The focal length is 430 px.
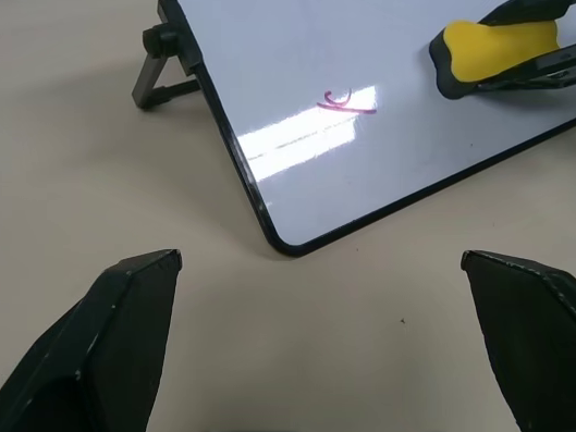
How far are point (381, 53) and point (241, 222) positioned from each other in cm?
11.4

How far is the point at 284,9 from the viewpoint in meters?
0.208

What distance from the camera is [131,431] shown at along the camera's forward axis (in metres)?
0.070

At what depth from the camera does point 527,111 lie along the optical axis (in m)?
0.255

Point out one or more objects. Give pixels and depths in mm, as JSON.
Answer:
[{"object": "drawing", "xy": [348, 102], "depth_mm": 214}]

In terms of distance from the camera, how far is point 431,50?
0.234 meters

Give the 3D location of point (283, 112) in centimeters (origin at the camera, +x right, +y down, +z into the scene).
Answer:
(-0.2, -4.8, 20.1)

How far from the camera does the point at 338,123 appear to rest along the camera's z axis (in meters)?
0.210

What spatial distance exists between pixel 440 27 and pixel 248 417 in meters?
0.224

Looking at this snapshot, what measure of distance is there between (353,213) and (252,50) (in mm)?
89

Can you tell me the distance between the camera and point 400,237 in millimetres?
204

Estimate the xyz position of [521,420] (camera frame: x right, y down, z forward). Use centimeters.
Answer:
(4.3, 3.8, 7.8)

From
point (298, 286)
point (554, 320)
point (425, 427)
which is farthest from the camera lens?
point (298, 286)

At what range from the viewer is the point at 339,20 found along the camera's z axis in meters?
0.219

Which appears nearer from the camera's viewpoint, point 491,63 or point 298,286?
point 298,286

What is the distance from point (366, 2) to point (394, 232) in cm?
12.2

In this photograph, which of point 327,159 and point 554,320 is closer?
point 554,320

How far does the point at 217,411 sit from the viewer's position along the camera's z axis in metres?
0.133
